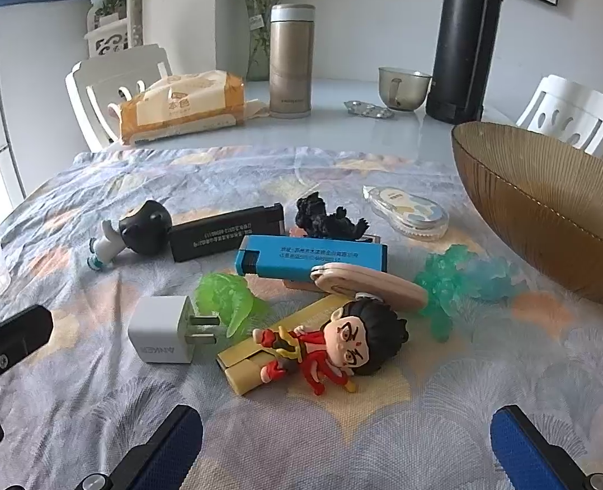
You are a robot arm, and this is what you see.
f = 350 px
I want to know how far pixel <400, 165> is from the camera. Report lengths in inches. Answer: 14.5 in from the camera.
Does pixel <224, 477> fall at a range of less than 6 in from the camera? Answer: yes
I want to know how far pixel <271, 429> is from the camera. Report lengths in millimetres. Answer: Maybe 131 mm.
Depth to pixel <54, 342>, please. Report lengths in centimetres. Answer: About 16.9 cm.
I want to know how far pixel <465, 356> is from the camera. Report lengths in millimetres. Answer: Depth: 159 mm.
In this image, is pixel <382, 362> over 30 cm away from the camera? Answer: no
